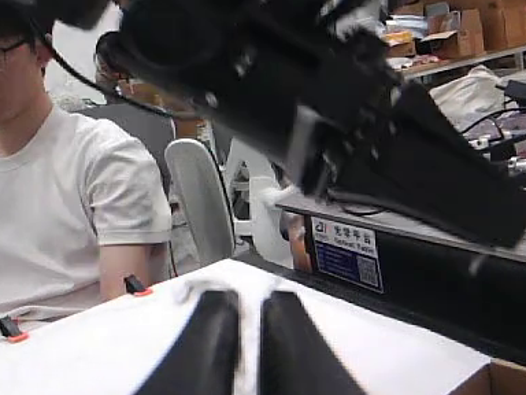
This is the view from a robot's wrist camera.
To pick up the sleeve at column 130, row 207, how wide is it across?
10.7 centimetres wide.
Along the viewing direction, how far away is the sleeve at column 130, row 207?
Estimated at 94.7 centimetres.
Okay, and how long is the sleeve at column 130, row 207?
Estimated 16.3 centimetres.
